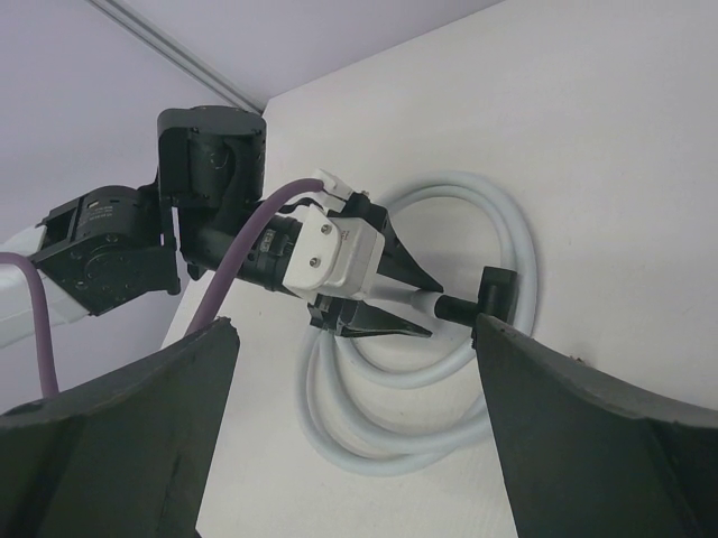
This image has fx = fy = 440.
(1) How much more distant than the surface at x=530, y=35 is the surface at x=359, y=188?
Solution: Depth difference is 10.8 cm.
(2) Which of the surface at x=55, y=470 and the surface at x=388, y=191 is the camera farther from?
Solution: The farther one is the surface at x=388, y=191.
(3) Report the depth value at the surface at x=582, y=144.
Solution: Maybe 36.1 cm.
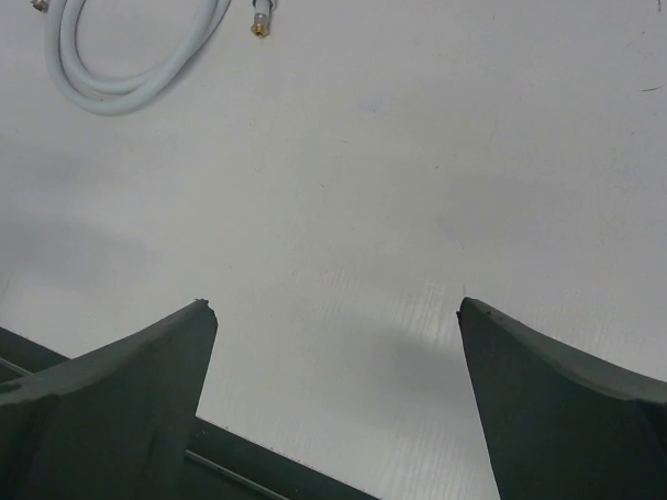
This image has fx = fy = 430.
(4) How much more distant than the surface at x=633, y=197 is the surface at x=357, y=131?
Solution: Depth difference is 7.7 cm.
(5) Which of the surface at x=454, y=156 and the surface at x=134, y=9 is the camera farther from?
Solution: The farther one is the surface at x=134, y=9.
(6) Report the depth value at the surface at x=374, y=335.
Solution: Maybe 33.8 cm.
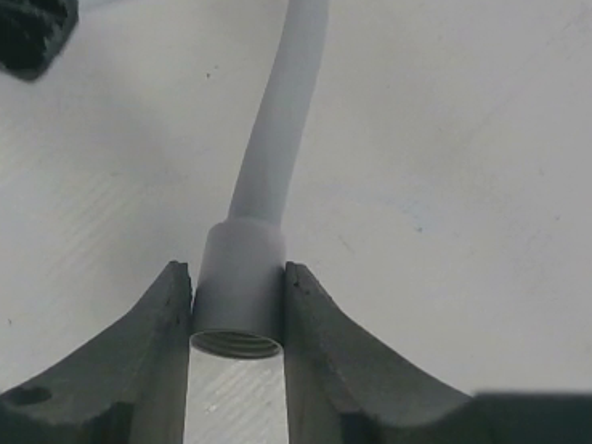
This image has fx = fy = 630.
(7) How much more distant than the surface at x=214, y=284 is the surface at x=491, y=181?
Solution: Depth difference is 17.0 cm.
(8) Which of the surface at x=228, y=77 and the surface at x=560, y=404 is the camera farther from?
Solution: The farther one is the surface at x=228, y=77.
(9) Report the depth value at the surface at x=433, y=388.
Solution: Maybe 8.0 cm.
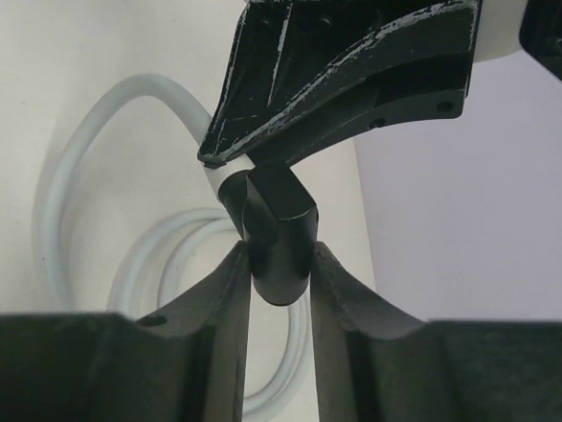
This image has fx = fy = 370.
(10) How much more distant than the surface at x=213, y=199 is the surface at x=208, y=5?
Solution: Depth difference is 12.1 cm.
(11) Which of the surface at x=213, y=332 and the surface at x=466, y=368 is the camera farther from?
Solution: The farther one is the surface at x=213, y=332.
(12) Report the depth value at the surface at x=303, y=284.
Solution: Maybe 13.8 cm.
